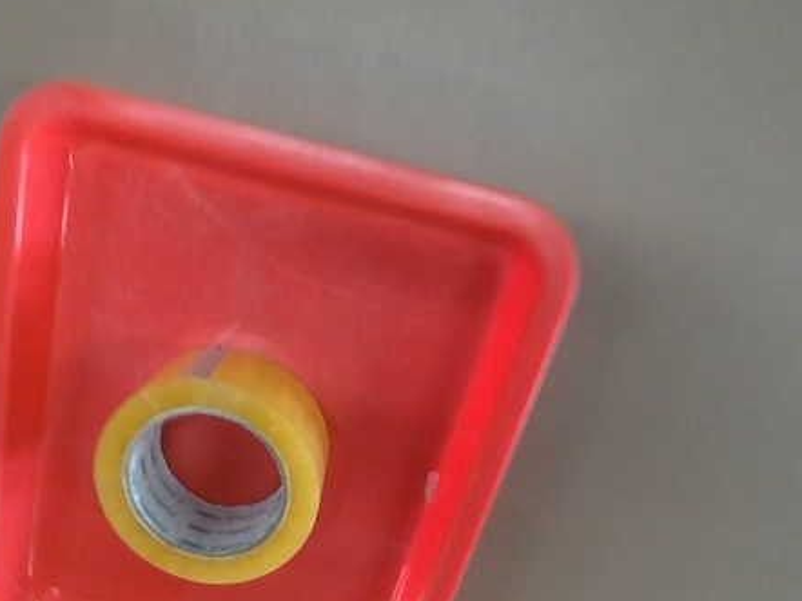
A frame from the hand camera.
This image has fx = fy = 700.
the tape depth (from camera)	36.8 cm.
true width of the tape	12.0 cm.
